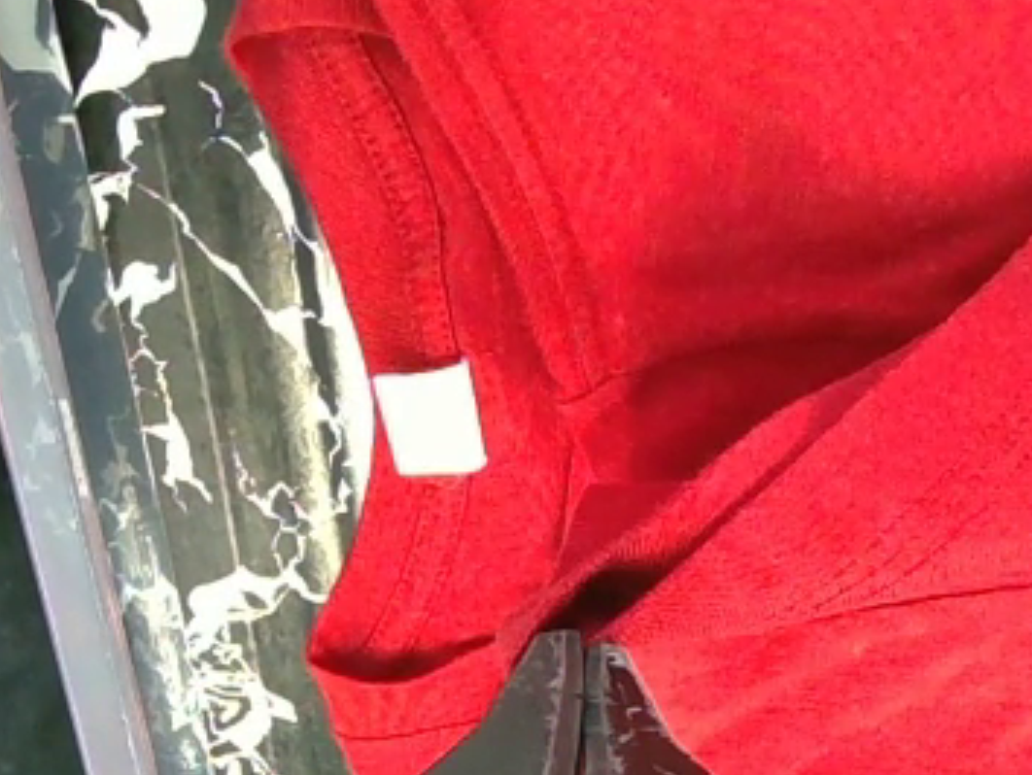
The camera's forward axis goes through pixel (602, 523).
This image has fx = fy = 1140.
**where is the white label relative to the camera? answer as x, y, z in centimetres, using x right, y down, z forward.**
(-3.8, -2.3, 25.3)

